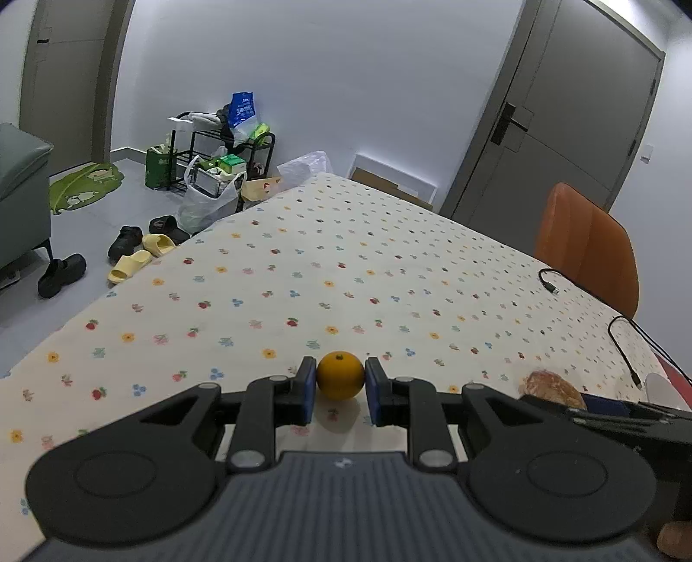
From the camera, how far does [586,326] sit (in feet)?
1.172

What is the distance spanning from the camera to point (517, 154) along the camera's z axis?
53.96 inches

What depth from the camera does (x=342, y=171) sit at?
5.528 feet

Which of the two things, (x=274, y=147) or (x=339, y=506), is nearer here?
(x=339, y=506)

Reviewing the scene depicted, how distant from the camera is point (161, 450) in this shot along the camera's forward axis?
5.6 cm

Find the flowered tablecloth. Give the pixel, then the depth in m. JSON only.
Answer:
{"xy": [346, 268], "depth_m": 0.276}

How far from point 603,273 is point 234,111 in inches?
67.85

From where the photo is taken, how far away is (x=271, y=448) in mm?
64

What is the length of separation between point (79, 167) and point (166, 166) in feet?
3.125

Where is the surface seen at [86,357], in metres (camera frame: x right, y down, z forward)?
(-0.135, 0.036, 0.127)

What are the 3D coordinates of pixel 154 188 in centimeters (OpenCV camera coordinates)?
(-123.8, -66.1, 177.8)

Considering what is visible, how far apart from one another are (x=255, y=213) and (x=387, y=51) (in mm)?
1540

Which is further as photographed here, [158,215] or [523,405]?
[158,215]

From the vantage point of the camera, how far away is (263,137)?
5.116 ft

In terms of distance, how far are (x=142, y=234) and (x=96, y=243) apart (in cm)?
26.1

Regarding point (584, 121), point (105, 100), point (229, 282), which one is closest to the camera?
point (229, 282)

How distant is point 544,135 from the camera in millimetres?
1274

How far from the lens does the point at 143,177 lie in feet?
6.139
